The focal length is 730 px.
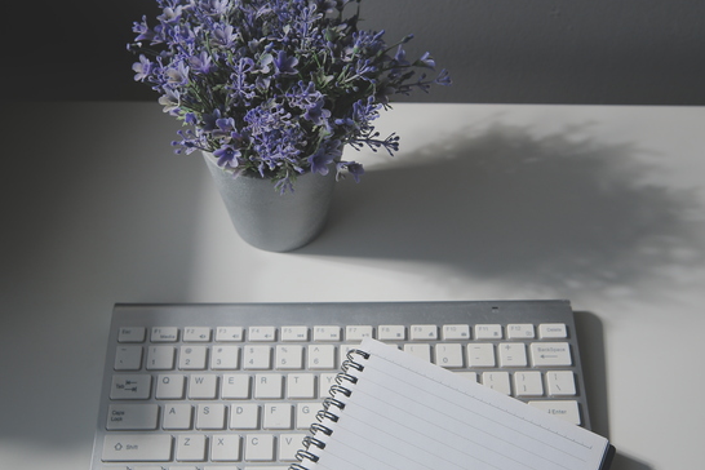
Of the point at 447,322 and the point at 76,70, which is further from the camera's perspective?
the point at 76,70

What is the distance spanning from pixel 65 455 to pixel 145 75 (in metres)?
0.32

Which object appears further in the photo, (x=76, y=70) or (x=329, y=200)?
(x=76, y=70)

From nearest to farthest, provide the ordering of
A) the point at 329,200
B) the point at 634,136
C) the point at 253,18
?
the point at 253,18, the point at 329,200, the point at 634,136

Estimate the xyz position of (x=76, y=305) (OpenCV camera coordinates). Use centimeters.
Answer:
(-26, 7, 67)

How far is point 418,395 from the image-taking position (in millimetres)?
596

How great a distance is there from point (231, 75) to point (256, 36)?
0.05 m

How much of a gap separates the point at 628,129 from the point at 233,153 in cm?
47

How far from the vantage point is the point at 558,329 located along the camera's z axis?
65 centimetres

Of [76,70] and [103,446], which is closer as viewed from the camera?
[103,446]

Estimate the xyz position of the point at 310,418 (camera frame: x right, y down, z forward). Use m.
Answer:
(-0.03, 0.15, 0.60)

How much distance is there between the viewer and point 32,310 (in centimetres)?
67

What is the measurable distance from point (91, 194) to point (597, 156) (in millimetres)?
533

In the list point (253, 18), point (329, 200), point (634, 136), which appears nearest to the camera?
point (253, 18)

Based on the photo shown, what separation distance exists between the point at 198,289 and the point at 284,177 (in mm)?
179

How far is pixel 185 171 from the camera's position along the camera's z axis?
77cm

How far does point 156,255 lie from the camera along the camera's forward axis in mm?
708

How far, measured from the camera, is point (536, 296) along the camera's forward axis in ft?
2.25

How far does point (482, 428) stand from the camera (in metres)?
0.59

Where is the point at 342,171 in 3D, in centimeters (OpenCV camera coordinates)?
(-1, -6, 70)

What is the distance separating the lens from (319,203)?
653 millimetres

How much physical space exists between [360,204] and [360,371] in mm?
198

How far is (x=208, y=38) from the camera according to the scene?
0.54 meters
